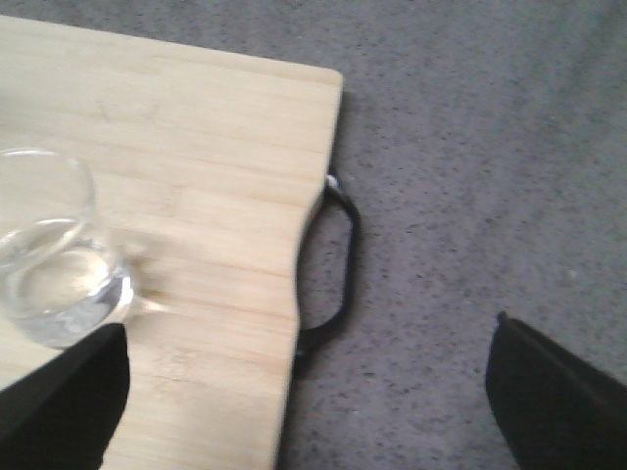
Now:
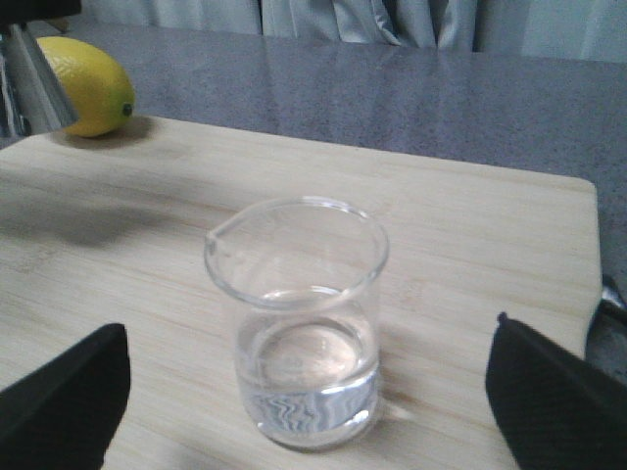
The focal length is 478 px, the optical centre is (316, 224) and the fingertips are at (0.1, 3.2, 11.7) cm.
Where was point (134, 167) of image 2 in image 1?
out of view
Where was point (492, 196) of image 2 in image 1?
[253, 92]
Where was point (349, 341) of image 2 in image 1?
[100, 256]
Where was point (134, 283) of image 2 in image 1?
out of view
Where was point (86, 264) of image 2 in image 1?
out of view
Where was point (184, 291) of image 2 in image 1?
out of view
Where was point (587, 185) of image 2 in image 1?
[335, 76]
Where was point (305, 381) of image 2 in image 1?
[65, 297]
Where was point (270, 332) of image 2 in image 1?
[21, 273]
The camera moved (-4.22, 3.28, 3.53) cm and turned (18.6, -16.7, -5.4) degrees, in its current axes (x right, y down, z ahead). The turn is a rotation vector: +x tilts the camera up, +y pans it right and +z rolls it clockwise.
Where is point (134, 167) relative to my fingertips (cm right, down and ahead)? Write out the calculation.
In image 1: out of view, so can't triangulate
Estimated depth ≈ 30.7 cm
Right of the camera = (x - centre x) * depth / focal length = (134 - 316) * 30.7 / 478 = -11.7 cm
Down from the camera = (y - centre y) * depth / focal length = (167 - 224) * 30.7 / 478 = -3.7 cm
Offset = (right, down, depth) - fingertips = (-11.7, -3.7, 30.7) - (0.1, 3.2, 11.7) = (-11.8, -6.9, 19.0) cm
Between the fingers? no
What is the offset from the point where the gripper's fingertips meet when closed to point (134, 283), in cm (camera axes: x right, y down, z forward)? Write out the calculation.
In image 1: out of view, so can't triangulate
Estimated depth ≈ 21.1 cm
Right of the camera = (x - centre x) * depth / focal length = (134 - 316) * 21.1 / 478 = -8.0 cm
Down from the camera = (y - centre y) * depth / focal length = (283 - 224) * 21.1 / 478 = 2.6 cm
Offset = (right, down, depth) - fingertips = (-8.0, 2.6, 21.1) - (0.1, 3.2, 11.7) = (-8.1, -0.6, 9.4) cm
Between the fingers? no
